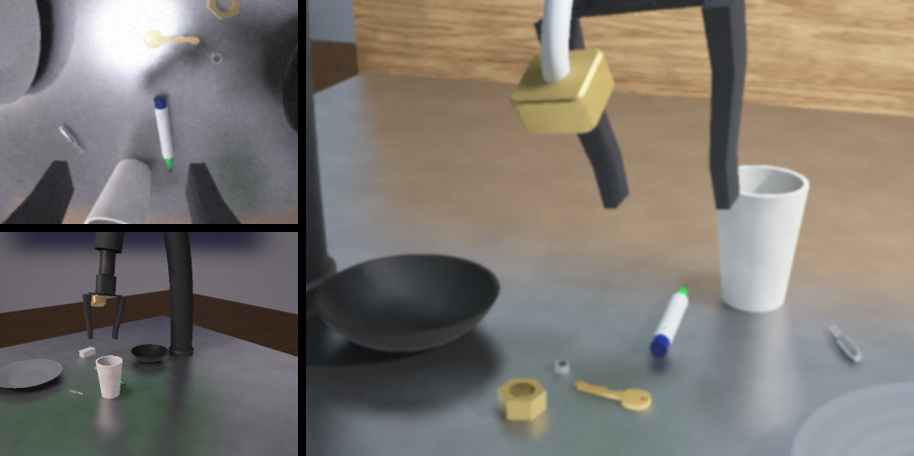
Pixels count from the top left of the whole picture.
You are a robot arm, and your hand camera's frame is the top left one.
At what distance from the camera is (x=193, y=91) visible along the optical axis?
0.676 ft

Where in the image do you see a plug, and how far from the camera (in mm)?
(70,137), 256 mm

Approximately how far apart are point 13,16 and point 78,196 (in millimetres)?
292

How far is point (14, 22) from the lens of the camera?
0.191 m

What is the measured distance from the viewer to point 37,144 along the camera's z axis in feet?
0.935

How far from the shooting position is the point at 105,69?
0.685 feet

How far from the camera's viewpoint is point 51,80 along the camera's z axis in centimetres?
22.6

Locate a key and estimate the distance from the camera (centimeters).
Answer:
[161,39], 18.2 centimeters

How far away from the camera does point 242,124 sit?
8.47 inches

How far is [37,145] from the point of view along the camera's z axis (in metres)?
0.286

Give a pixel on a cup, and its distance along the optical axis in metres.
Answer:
(123, 207), 0.193 metres

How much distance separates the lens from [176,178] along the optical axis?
270 mm

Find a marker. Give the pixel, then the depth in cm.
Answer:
(164,129), 21.8 cm

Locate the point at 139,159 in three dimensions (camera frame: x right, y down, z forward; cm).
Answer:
(-1.2, 6.0, 26.3)

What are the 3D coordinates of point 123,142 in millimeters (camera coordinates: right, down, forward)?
(-31, 37, 252)

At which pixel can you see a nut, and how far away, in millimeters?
[218, 60], 182 millimeters

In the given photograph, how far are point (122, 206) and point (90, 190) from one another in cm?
14.5
